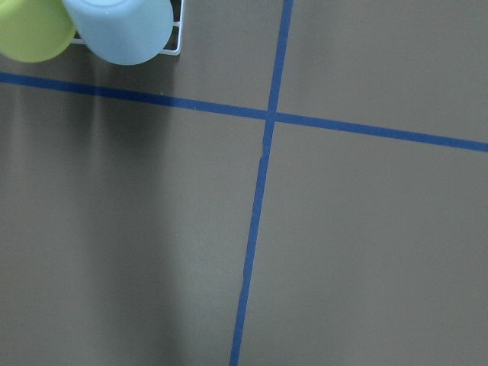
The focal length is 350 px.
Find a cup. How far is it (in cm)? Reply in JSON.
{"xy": [126, 32], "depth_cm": 23.0}
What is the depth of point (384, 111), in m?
0.388
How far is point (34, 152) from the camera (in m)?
0.364
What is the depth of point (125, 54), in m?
0.262
